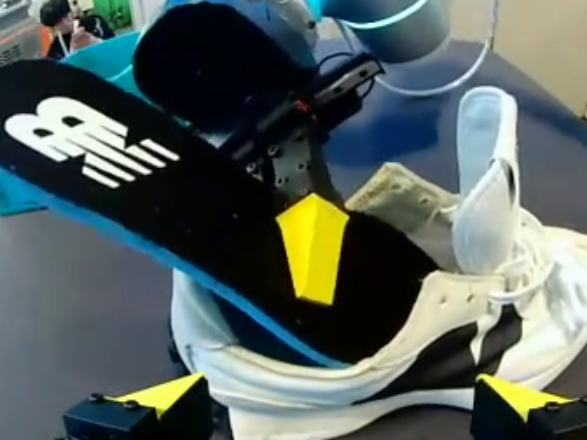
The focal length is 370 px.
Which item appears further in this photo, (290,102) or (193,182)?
(290,102)

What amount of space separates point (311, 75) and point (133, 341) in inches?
8.84

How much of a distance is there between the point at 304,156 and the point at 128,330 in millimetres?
206

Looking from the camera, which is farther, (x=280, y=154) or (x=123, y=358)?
(x=123, y=358)

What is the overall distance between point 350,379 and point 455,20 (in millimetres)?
2214

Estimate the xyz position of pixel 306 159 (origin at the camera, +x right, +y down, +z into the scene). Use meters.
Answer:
(0.005, -0.026, 0.158)

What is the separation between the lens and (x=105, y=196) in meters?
0.092

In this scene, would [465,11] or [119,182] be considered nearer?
[119,182]

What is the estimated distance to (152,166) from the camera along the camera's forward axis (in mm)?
112

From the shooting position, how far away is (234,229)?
5.03 inches

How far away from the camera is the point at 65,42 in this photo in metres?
1.765

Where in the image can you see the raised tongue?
(488,170)

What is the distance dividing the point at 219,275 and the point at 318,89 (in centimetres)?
11.0

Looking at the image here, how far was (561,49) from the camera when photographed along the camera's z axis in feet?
5.466

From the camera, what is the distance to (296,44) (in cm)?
19.2

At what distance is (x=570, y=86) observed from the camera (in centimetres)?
181.0

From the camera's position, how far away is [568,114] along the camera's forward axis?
0.485 metres

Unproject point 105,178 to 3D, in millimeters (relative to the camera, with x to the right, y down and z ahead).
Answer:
(-54, -12, 95)
